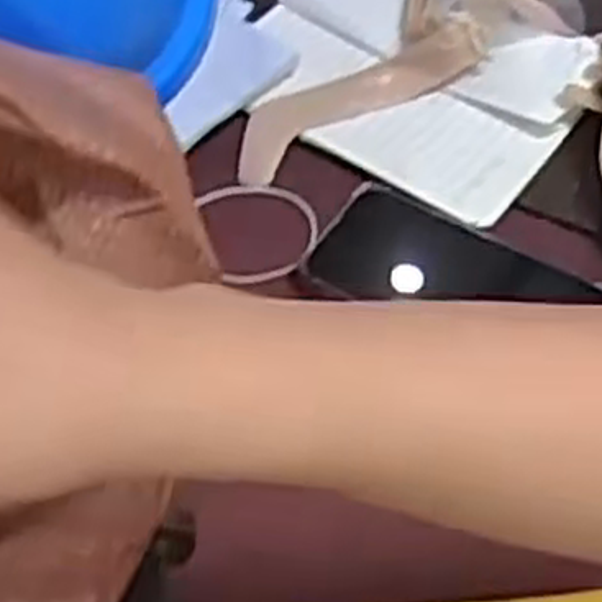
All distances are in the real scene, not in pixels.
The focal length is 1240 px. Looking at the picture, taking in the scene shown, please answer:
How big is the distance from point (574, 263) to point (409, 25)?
0.598 feet

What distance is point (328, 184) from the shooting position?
2.220ft

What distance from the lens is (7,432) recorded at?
0.925ft

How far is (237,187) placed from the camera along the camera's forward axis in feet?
2.222

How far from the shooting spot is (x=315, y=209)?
0.674 m

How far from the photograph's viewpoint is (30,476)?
287 millimetres

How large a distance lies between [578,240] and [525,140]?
0.071m

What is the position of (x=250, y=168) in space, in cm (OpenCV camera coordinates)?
(-2.8, -7.3, 68.3)

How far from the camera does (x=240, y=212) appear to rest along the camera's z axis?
2.194 ft

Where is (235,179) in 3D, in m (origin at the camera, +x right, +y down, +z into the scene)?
(-0.036, -0.067, 0.680)

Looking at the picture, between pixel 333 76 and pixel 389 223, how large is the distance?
0.124 m

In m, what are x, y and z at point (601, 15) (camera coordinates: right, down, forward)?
(0.192, -0.182, 0.770)

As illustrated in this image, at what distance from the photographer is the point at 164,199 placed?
1.260 ft

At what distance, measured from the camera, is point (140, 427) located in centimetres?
29.3

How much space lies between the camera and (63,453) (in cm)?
28.7
